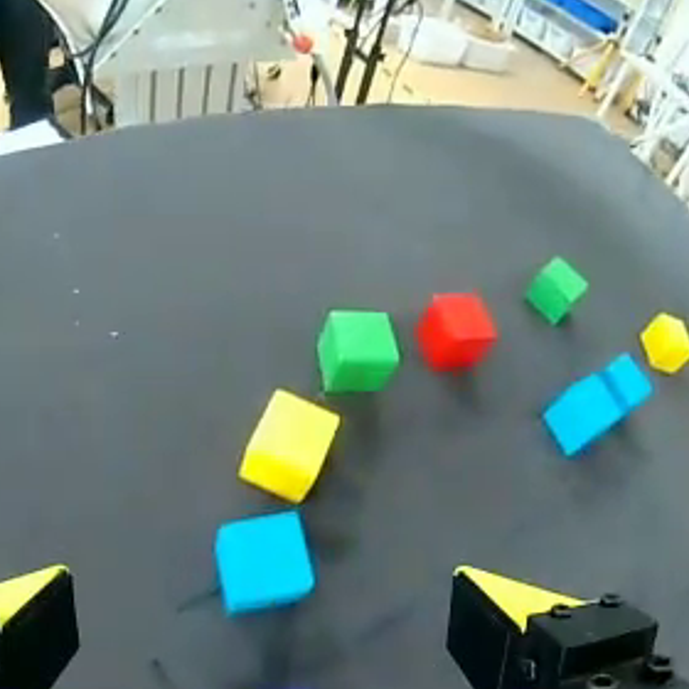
With pixel x growing to the right, is the x of the red cube at pixel x=454, y=326 minus the x of the yellow cube at pixel x=296, y=434 negative or positive?

Positive.

Which side edge of the image does the yellow cube at pixel x=296, y=434 fail to be nearer to than the red cube at pixel x=454, y=326, left or right?

Right.

If a level laser beam moves downward across the image from its top, which of the red cube at pixel x=454, y=326 or the yellow cube at pixel x=296, y=434 does it cross first?

The red cube.

